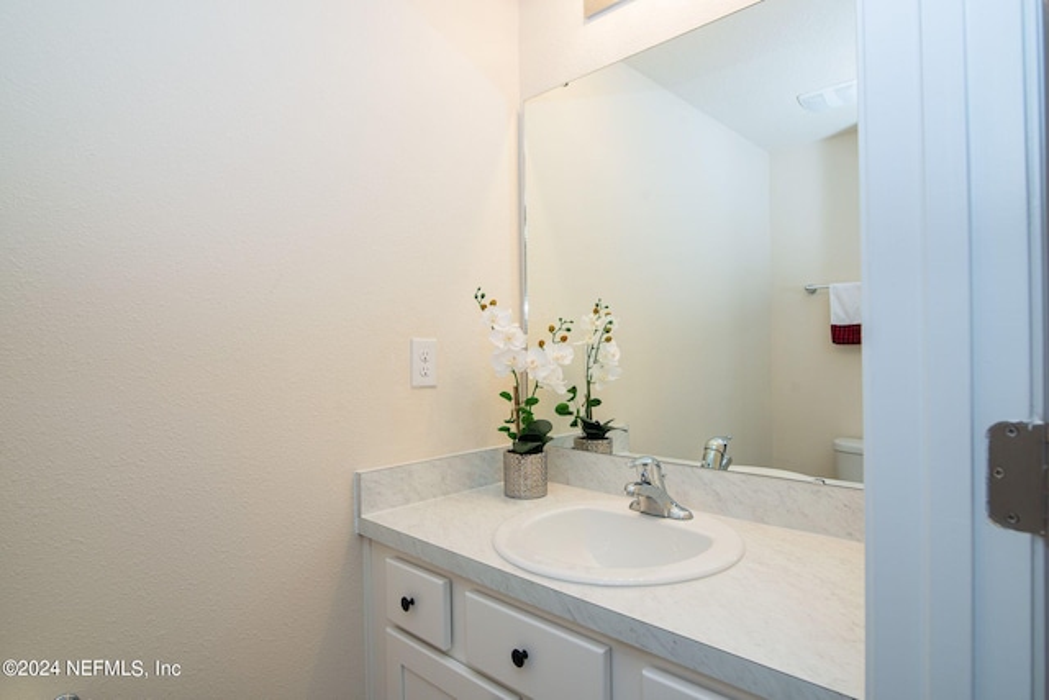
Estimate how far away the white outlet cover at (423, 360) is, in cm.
133.1
